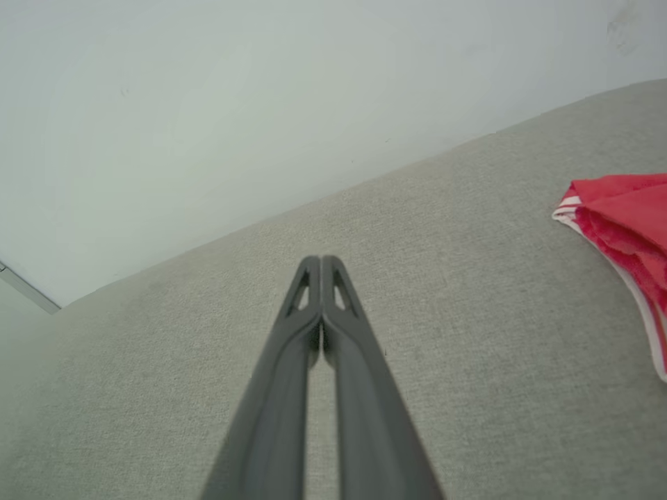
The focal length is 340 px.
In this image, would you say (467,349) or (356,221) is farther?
(356,221)

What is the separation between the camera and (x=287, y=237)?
42.3cm

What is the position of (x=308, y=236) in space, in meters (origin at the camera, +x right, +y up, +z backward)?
(-0.029, 0.016, -0.397)

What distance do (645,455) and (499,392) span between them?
0.064m

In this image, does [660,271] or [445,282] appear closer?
[660,271]

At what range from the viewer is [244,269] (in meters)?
0.400

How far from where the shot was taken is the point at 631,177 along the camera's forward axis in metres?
0.239

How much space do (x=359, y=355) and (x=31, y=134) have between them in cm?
86.1

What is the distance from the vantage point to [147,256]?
0.803m

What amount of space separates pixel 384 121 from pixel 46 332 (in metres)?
0.703

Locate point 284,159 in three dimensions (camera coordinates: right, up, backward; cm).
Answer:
(-9.2, 17.1, -63.1)

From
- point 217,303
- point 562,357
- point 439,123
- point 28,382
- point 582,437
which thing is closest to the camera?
point 582,437

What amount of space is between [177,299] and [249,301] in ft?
0.433

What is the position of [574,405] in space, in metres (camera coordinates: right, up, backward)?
(0.121, -0.078, -0.173)

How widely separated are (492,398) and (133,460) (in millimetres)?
270

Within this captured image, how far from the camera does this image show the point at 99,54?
0.533 metres

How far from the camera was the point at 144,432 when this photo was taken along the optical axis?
0.272m

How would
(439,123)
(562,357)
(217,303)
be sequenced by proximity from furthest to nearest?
(439,123)
(217,303)
(562,357)

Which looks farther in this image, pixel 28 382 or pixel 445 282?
pixel 28 382

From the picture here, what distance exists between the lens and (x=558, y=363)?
0.189 meters

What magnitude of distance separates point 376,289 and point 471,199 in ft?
0.422

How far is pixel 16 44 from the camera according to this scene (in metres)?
0.527

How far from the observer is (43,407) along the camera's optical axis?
1.193 ft
